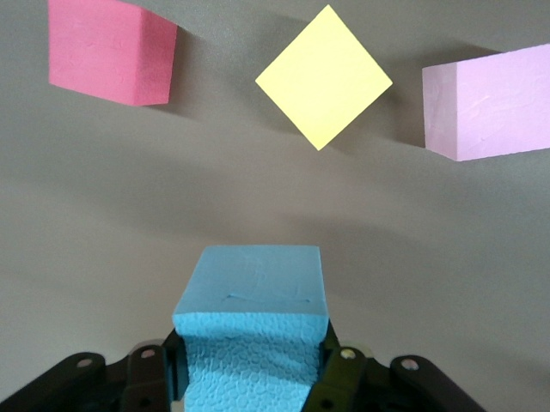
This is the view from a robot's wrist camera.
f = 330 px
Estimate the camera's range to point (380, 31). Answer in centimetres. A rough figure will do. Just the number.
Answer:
25
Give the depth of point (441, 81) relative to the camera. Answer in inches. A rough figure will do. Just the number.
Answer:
9
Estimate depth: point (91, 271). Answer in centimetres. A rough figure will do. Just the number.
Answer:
34
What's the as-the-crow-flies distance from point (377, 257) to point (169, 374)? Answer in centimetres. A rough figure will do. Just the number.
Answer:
23
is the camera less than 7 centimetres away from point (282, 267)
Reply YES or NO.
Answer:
NO.
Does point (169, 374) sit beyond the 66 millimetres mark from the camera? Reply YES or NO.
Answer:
YES.
